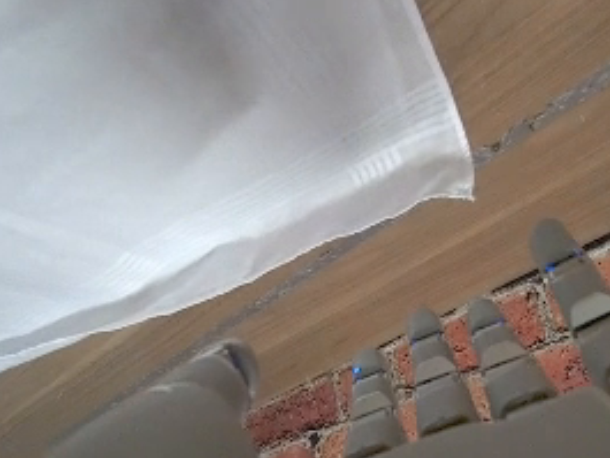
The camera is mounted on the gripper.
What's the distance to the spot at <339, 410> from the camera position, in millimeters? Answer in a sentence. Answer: The spot at <339, 410> sits about 656 mm away.
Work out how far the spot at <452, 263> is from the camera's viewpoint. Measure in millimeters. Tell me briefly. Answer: Maybe 448 mm.
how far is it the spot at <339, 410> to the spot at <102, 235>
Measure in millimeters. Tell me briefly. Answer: 453 mm or so.
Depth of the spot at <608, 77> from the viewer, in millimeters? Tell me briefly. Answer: Roughly 267 mm.
